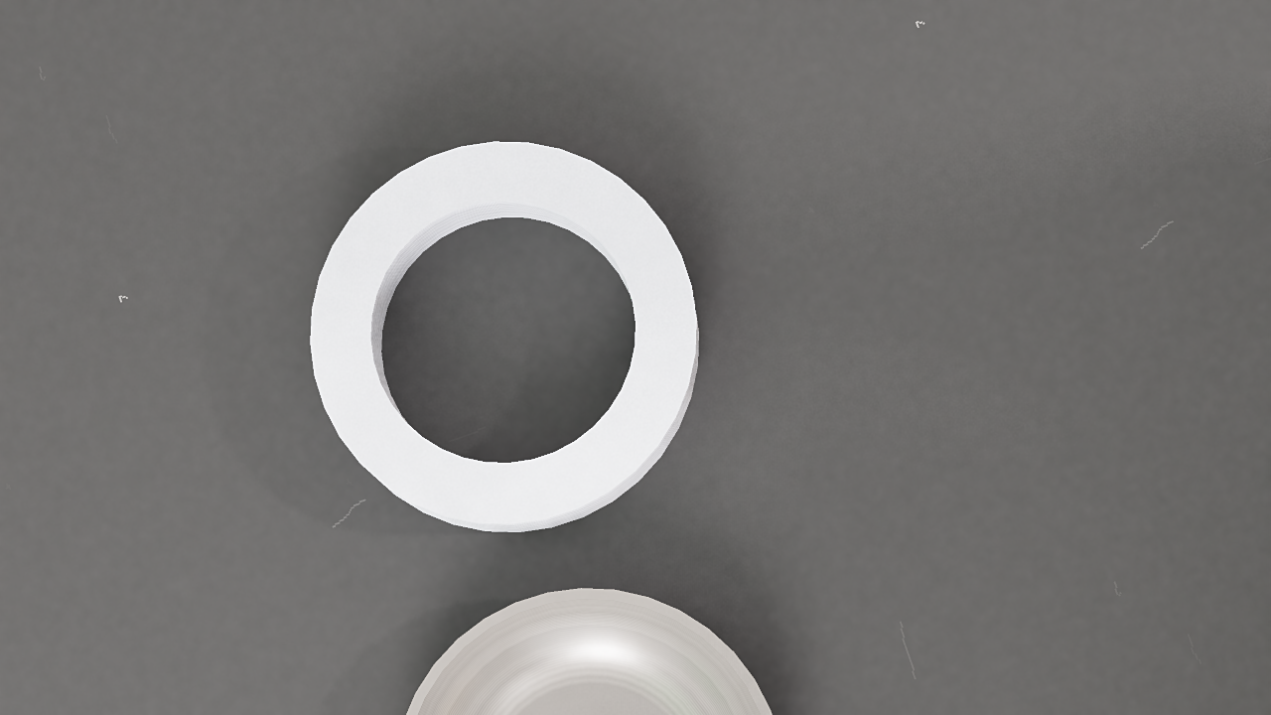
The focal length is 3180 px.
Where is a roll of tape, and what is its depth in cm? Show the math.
Pixel: (442, 211)
Edges: (362, 204), (651, 467)
Span in pixels = √((651 - 362)² + (467 - 204)²) = 391 px
Real span ≈ 11.3 cm
Depth = focal length · real span / span in pixels = 3180 · 11.3 / 391 = 91.9 cm
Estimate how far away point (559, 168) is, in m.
0.916
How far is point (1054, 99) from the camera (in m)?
0.937
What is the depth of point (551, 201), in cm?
91.5
